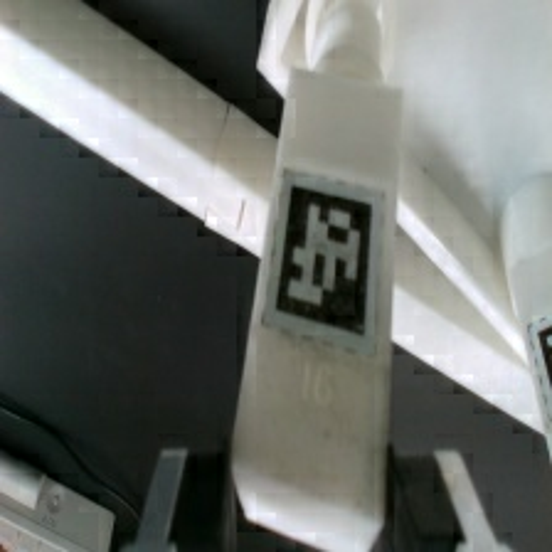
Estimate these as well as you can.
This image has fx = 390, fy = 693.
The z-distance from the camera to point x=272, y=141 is 19.0 cm.
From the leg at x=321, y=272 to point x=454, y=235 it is 12.0 cm.
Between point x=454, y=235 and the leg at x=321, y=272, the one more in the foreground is the leg at x=321, y=272.
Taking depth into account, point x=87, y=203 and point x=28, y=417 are 18.4 cm apart.
